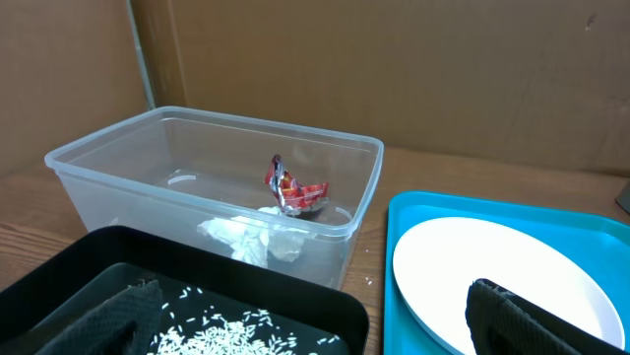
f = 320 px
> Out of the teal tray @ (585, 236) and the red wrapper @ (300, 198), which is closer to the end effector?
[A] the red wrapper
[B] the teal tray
A
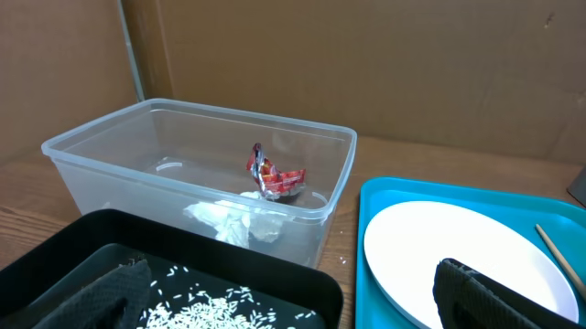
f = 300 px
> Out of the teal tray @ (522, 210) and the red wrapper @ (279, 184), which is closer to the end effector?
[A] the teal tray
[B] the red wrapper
B
